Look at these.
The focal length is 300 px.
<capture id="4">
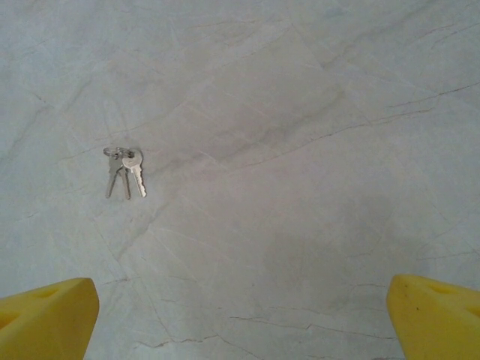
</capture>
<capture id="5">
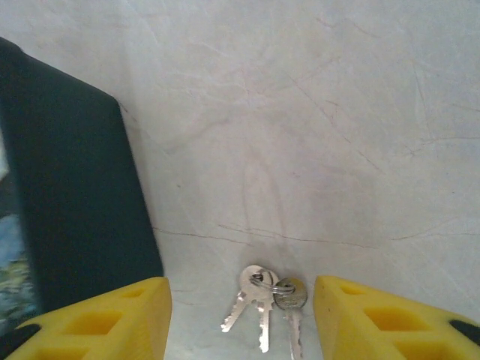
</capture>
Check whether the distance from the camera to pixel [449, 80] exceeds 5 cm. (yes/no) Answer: Yes
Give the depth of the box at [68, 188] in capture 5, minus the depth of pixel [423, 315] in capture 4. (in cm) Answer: 4.3 cm
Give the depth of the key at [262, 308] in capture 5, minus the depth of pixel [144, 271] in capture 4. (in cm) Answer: -7.4 cm
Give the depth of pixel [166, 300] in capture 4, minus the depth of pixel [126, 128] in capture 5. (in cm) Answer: 3.2 cm
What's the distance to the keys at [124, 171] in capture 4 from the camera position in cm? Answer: ~23.6 cm
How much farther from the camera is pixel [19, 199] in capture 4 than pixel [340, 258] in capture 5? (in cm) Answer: 14.7 cm
